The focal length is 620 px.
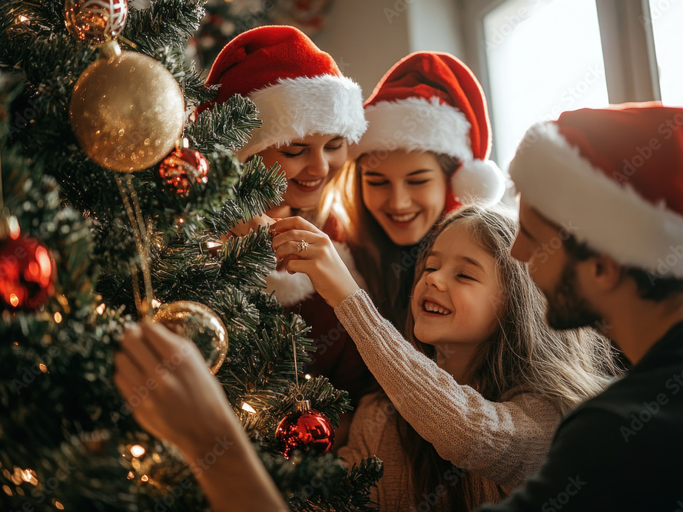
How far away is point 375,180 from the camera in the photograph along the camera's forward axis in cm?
135

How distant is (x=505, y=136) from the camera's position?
1.97 m

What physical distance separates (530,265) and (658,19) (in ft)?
3.46

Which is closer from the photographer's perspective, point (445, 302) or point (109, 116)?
point (109, 116)

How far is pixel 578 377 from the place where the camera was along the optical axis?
1058 mm

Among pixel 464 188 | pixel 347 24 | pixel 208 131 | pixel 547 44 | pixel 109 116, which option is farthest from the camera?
pixel 347 24

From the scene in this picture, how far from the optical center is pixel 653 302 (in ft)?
2.07

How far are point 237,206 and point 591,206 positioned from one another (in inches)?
16.1

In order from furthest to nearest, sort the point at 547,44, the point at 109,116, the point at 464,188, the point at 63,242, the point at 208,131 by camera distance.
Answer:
the point at 547,44 → the point at 464,188 → the point at 208,131 → the point at 109,116 → the point at 63,242

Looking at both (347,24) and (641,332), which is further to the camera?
(347,24)

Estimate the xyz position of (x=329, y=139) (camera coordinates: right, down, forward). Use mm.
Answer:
(-24, -227, 1197)

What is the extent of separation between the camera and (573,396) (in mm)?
996

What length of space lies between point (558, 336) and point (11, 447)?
3.05ft

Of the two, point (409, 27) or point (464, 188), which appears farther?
point (409, 27)

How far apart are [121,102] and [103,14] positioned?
0.10 meters

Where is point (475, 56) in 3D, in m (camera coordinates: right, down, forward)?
(0.43, -0.64, 1.97)

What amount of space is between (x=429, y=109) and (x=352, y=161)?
210mm

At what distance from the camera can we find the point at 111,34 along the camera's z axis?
0.63 m

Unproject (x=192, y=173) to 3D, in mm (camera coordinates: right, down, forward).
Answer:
(-150, -83, 620)

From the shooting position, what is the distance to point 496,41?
6.27ft

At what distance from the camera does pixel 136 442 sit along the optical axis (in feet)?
1.72

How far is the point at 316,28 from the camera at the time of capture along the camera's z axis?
223cm

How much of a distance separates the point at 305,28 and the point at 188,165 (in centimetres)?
177
